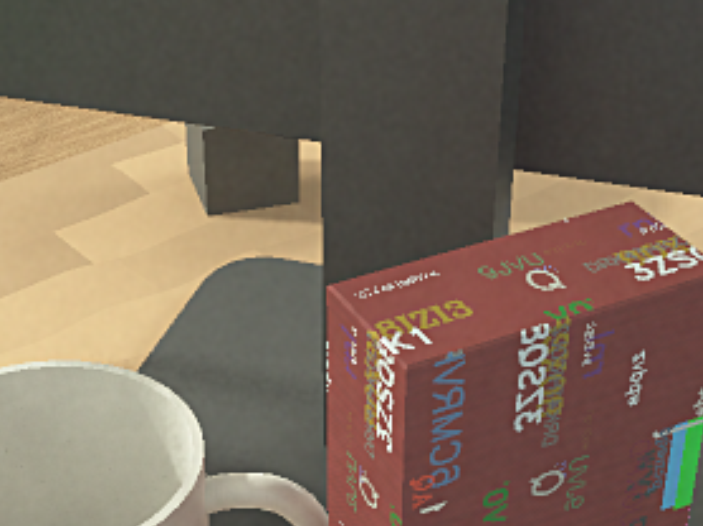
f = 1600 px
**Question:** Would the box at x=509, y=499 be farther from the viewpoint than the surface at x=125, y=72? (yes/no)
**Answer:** no

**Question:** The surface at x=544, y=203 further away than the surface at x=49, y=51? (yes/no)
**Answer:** yes

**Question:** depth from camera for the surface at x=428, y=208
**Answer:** roughly 19.6 in

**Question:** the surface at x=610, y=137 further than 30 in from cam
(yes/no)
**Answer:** no

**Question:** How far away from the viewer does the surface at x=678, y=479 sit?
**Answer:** roughly 16.2 in

